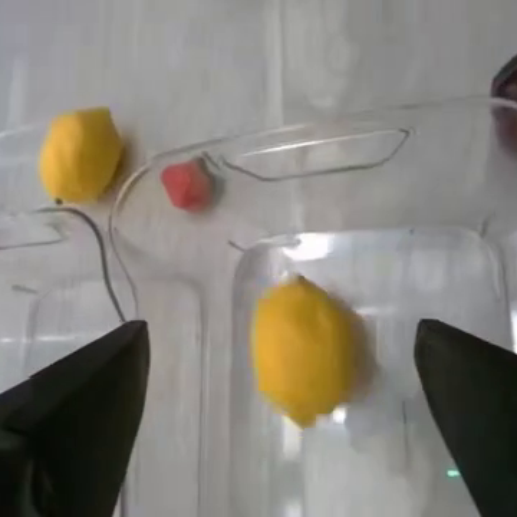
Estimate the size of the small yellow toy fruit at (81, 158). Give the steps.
Physical span ~ 6.0 cm
Edge pixels: (81, 111), (81, 201)
Span in pixels = 201 - 111 = 90 px
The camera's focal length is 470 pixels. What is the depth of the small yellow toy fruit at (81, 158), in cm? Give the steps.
Depth = focal length * physical span / span in pixels = 470 * 6.0 / 90 = 31.3 cm
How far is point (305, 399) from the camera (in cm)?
21.0
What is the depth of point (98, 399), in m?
0.08
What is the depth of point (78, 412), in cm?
7.1
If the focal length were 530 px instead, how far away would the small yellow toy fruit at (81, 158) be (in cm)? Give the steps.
Depth = focal length * physical span / span in pixels = 530 * 6.0 / 90 = 35.3 cm
